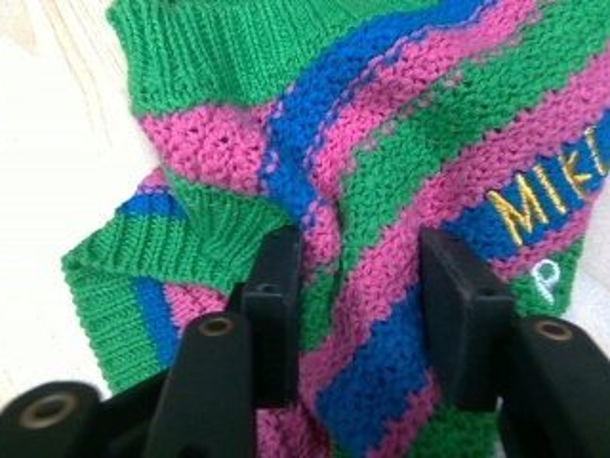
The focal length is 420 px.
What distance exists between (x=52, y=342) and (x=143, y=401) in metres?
0.070

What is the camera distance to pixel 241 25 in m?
0.100

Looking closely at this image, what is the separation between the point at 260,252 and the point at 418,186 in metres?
0.038

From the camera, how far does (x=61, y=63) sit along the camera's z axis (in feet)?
0.425

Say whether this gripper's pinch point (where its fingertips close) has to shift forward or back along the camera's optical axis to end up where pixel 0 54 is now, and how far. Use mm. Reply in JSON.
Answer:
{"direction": "forward", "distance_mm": 19}

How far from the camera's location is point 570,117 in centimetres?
8.3

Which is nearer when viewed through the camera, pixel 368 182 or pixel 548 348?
pixel 548 348

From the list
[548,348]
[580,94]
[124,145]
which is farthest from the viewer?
[124,145]

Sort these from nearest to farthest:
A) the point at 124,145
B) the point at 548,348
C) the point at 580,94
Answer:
1. the point at 548,348
2. the point at 580,94
3. the point at 124,145

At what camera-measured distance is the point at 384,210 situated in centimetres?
8.8

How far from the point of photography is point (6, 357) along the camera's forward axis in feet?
0.388

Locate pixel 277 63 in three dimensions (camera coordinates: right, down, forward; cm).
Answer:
(-0.6, -3.8, 9.6)

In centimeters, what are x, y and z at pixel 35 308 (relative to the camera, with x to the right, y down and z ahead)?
(-7.7, 2.3, 12.0)

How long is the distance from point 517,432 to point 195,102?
3.39 inches

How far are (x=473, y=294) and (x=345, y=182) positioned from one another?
36 millimetres

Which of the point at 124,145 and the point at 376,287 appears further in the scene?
the point at 124,145

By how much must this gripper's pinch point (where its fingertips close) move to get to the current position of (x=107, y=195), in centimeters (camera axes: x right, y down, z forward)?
(-7.0, -1.6, 1.1)

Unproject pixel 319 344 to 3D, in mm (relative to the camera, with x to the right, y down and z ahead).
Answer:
(3, 24, 86)

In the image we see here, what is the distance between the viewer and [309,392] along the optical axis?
8.4 cm

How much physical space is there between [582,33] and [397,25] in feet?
0.124

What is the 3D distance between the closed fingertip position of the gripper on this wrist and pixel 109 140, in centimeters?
7.9

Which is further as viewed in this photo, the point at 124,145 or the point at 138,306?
the point at 124,145

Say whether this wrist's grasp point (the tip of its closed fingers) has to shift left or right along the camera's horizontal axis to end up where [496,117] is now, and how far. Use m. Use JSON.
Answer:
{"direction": "right", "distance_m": 0.027}

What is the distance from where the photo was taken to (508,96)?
8.2 centimetres

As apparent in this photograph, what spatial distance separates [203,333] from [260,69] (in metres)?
0.062

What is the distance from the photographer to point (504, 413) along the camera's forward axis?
67mm

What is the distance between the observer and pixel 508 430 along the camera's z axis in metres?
0.066
